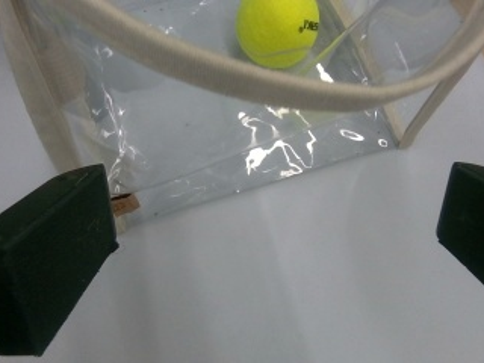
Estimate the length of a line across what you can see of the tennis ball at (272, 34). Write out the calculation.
Actual span ≈ 6.3 cm
Opposite edges: (236, 34), (316, 34)
Apparent span = 316 - 236 = 80 px
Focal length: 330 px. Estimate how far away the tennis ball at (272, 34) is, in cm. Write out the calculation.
Depth = focal length * actual span / apparent span = 330 * 6.3 / 80 = 26.0 cm
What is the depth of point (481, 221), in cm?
7.6
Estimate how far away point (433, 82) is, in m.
0.079
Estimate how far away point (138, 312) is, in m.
0.241
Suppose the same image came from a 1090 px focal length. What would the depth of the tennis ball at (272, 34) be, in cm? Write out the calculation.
Depth = focal length * actual span / apparent span = 1090 * 6.3 / 80 = 85.8 cm
